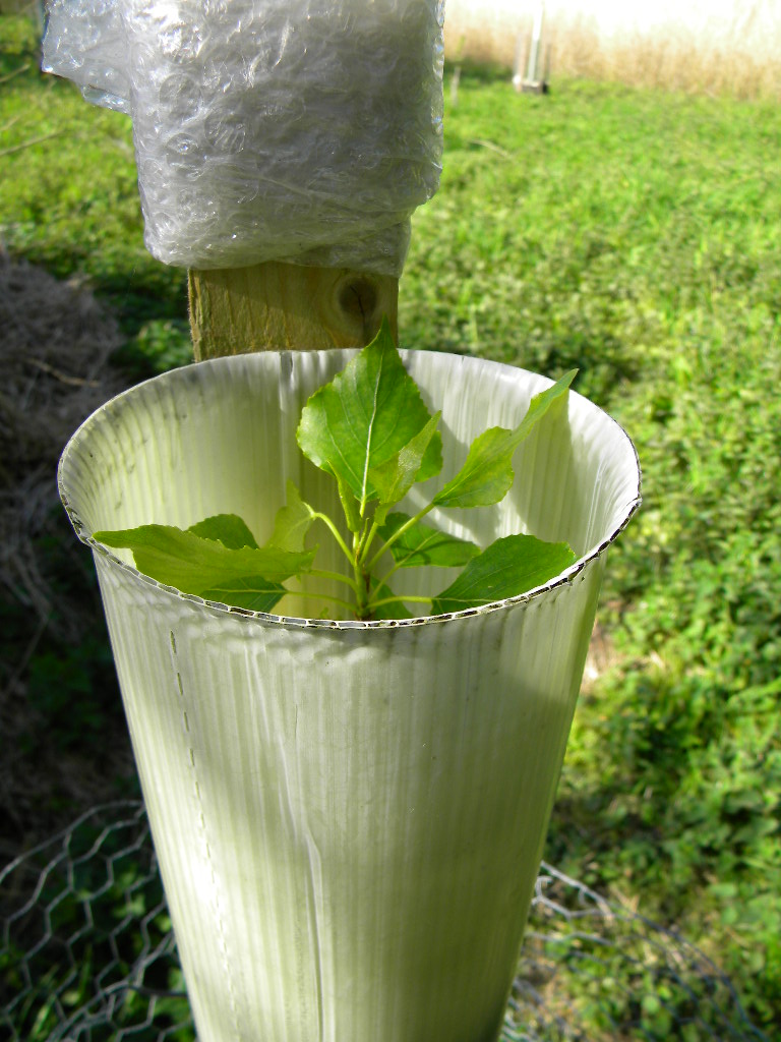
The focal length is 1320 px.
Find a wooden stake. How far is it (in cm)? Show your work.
Location: (287, 308)
Edges: (190, 312), (397, 302)
Size in pixels = √((397 - 190)² + (312 - 302)²) = 207 px
Real size ≈ 5.2 cm
Distance from the camera = focal length × real size / size in pixels = 1320 × 5.2 / 207 = 33.2 cm
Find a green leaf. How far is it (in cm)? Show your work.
Location: (201, 558)
Edges: (95, 536), (307, 570)
Size in pixels = √((307 - 95)² + (570 - 536)²) = 215 px
Real size ≈ 4.0 cm
Distance from the camera = focal length × real size / size in pixels = 1320 × 4.0 / 215 = 24.6 cm
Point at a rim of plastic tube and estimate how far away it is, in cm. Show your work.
Location: (349, 623)
Edges: (74, 527), (607, 548)
Size in pixels = √((607 - 74)² + (548 - 527)²) = 533 px
Real size ≈ 9.5 cm
Distance from the camera = focal length × real size / size in pixels = 1320 × 9.5 / 533 = 23.5 cm
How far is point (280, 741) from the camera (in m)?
0.246
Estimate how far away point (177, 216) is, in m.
0.301
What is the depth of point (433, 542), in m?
0.307
